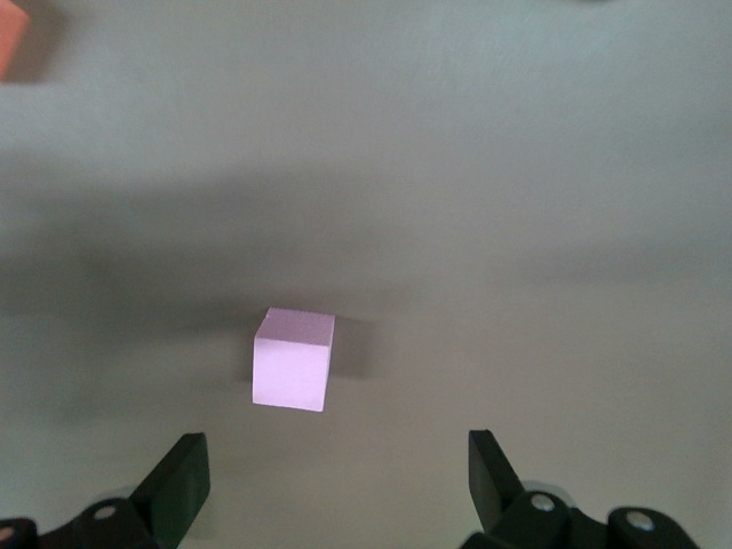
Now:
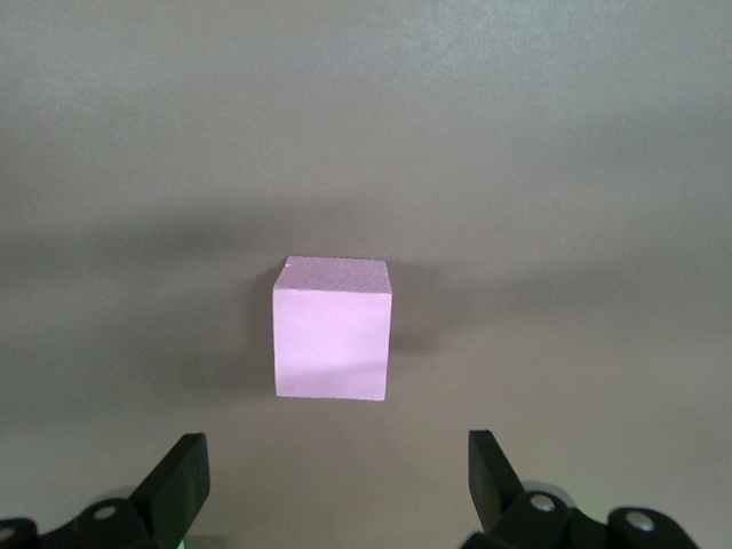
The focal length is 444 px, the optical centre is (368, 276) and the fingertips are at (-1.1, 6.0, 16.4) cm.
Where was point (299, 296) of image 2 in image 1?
[270, 343]
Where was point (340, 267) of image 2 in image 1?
[302, 320]
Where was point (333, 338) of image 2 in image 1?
[291, 371]
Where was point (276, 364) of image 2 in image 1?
[253, 385]
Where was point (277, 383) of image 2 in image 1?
[253, 398]
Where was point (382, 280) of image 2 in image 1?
[326, 334]
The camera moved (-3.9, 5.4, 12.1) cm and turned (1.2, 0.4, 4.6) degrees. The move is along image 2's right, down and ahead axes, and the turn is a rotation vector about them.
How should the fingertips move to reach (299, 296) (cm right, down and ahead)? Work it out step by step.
In image 1: (270, 343)
Lens distortion: small
Without the rotation = (270, 343) rotated by (-1.2, -0.4, -4.6) degrees = (272, 360)
Parallax in y = 360 - 296 = 64 px
Pixels from centre = 360 - 276 = 84 px
Depth = (focal length * move down - pixels from centre * move ahead) / parallax = (444 * 5.4 - 84 * 12.1) / 64 = (2397.6 - 1016.4) / 64 = 1381.2 / 64 = 21.6 cm
Right of the camera = (x - centre x) * depth / focal length = (299 - 368) * 21.6 / 444 = -3.4 cm
Down from the camera = (y - centre y) * depth / focal length = (296 - 276) * 21.6 / 444 = 1.0 cm
From the fingertips = (right, down, depth) - fingertips = (-3.4, 1.0, 21.6) - (-1.1, 6.0, 16.4) = (-2.3, -5.0, 5.2) cm
Between the fingers? no
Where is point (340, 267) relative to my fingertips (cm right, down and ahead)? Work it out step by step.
In image 1: (302, 320)
Lens distortion: small
Without the rotation = (302, 320) rotated by (-1.2, -0.4, -4.6) degrees = (303, 335)
Parallax in y = 335 - 267 = 68 px
Pixels from centre = 335 - 276 = 59 px
Depth = (focal length * move down - pixels from centre * move ahead) / parallax = (444 * 5.4 - 59 * 12.1) / 68 = (2397.6 - 713.9) / 68 = 1683.7 / 68 = 24.8 cm
Right of the camera = (x - centre x) * depth / focal length = (340 - 368) * 24.8 / 444 = -1.6 cm
Down from the camera = (y - centre y) * depth / focal length = (267 - 276) * 24.8 / 444 = -0.5 cm
From the fingertips = (right, down, depth) - fingertips = (-1.6, -0.5, 24.8) - (-1.1, 6.0, 16.4) = (-0.5, -6.5, 8.4) cm
Between the fingers? no
